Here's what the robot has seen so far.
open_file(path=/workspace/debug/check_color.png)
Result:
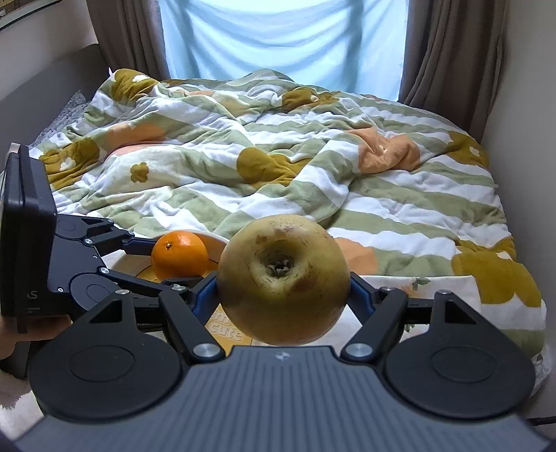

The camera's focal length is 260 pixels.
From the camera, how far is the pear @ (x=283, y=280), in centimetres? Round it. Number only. 10
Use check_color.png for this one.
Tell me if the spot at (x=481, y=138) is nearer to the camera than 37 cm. no
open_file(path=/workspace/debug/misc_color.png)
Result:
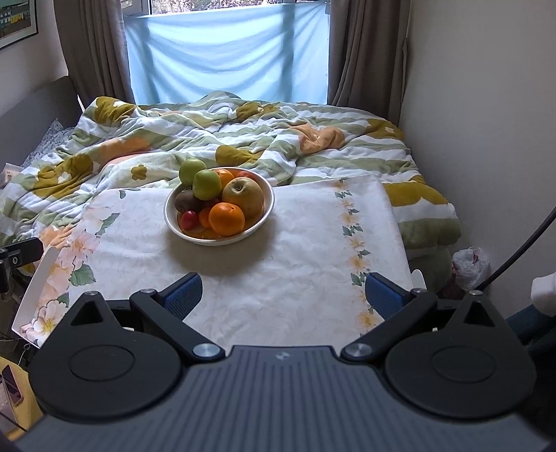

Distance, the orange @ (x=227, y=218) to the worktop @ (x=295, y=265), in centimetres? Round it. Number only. 12
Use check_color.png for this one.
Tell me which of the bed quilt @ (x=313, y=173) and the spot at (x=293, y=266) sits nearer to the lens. spot at (x=293, y=266)
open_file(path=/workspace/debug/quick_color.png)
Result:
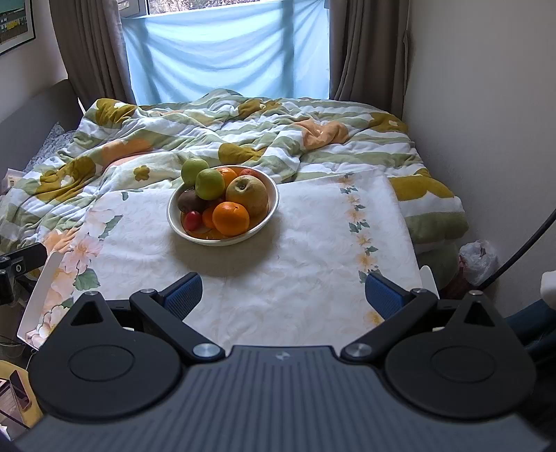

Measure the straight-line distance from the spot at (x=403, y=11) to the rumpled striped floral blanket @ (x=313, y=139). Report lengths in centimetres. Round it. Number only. 93
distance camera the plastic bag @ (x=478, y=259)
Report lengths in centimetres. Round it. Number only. 65
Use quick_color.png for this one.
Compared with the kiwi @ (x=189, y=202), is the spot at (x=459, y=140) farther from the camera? yes
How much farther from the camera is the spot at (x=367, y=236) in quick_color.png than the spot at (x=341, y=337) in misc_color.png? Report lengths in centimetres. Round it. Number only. 11
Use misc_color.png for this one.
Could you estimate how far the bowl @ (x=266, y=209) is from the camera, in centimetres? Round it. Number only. 44
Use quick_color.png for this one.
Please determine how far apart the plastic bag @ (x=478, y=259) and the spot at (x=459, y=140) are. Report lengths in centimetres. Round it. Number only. 46
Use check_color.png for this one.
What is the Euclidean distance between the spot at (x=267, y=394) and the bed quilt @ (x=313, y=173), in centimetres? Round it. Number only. 55
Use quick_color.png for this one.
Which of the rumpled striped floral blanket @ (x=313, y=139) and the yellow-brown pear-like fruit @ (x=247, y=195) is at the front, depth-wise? yellow-brown pear-like fruit
